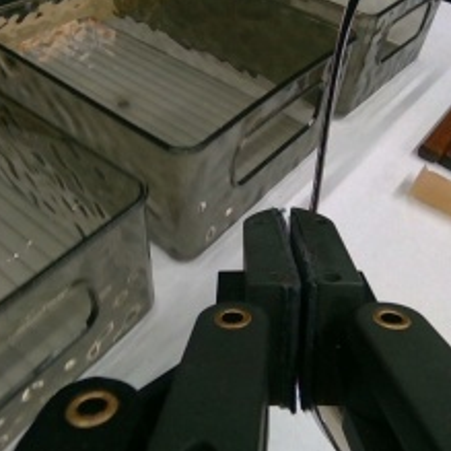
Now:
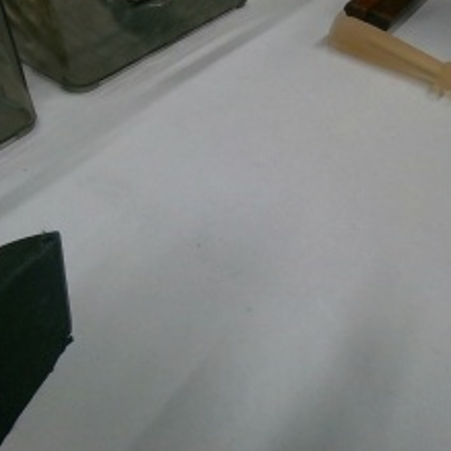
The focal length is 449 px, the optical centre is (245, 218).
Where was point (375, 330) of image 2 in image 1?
out of view
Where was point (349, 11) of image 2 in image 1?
[424, 152]
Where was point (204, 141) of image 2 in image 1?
hidden
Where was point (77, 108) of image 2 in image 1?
[187, 280]
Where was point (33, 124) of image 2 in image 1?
[152, 304]
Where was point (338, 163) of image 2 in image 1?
hidden
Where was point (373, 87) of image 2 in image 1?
out of view
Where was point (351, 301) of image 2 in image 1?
out of view
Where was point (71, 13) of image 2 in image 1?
[193, 209]
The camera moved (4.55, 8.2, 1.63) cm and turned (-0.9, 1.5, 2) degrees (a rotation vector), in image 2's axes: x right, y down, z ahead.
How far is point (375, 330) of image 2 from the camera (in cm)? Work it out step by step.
In image 1: out of view, so can't triangulate
Depth ≈ 15.0 cm
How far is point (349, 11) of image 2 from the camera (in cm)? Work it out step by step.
In image 1: (424, 152)
Lens distortion: small
With the camera's turn undone = (424, 152) rotated by (0.9, -1.5, -2) degrees = (408, 140)
Shift in y = 140 - 11 = 129 px
Pixels from centre = 140 - 218 = -78 px
Depth = (focal length * move down - pixels from centre * move ahead) / shift = (449 * 8.2 - (-78) * 1.63) / 129 = (3681.8 - (-127.14)) / 129 = 3808.94 / 129 = 29.5 cm
